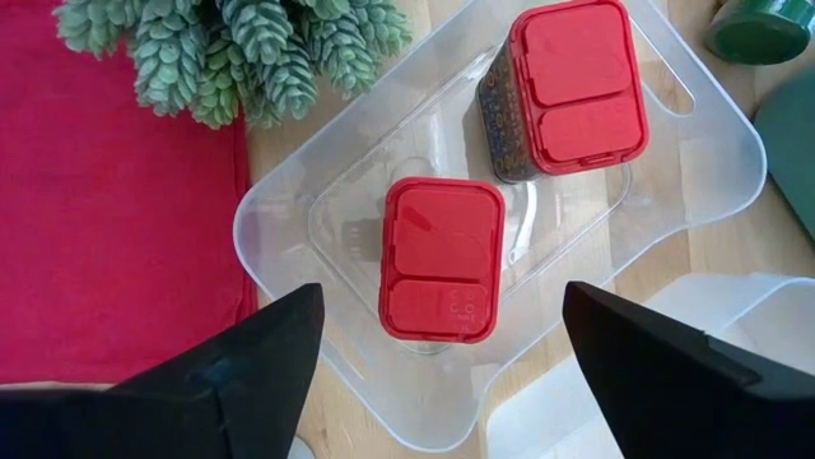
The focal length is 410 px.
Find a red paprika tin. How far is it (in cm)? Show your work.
Pixel: (442, 233)
Edge pixels: (435, 340), (447, 179)
Size in pixels = sqrt((447 - 435)**2 + (340 - 179)**2) = 161 px
True size ~ 6.6 cm
Depth = focal length * true size / size in pixels = 410 * 6.6 / 161 = 16.8 cm
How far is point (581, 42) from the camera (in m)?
0.161
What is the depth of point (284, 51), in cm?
13.8
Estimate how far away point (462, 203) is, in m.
0.165
